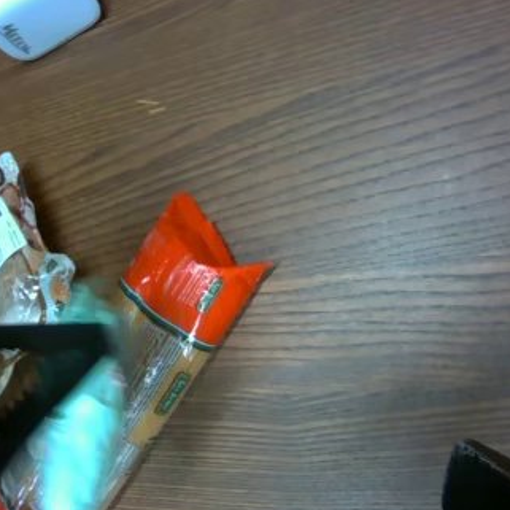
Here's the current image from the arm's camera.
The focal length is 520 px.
### Still short of the packet seen at (185, 293) after the jaws advance 100 mm straight ahead?
Yes.

### State the lateral offset of the packet seen at (185, 293) with respect to the gripper tips. Measure in mm. Tell me briefly.
6 mm to the left or so.

